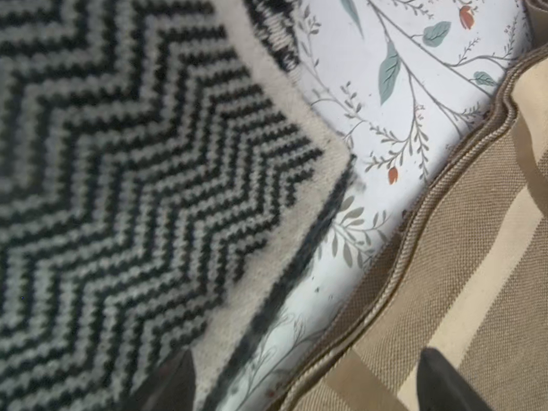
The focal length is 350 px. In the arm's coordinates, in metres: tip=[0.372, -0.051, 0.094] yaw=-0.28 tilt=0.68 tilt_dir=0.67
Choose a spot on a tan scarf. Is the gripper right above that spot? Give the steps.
Tan scarf: at (530, 255)
Spot straight below the gripper: (252, 302)
Offset right in the image ≈ 0.217 m
Offset up in the image ≈ 0.001 m
Image right, in the arm's axes = (cos(yaw), sin(yaw)) = (cos(-0.28), sin(-0.28)) = (0.961, -0.276)
Image up, in the arm's axes = (-sin(yaw), cos(yaw)) = (0.276, 0.961)
Move = offset right × image right + offset up × image up = 0.217 × (0.961, -0.276) + 0.001 × (0.276, 0.961) = (0.209, -0.059) m
New position = tip + move = (0.372, -0.051) + (0.209, -0.059) = (0.581, -0.110) m
Length of the move = √(0.209² + (-0.059)²) = 0.217 m
Lined up (within 0.02 m)? 0.217 ≥ 0.02, so no
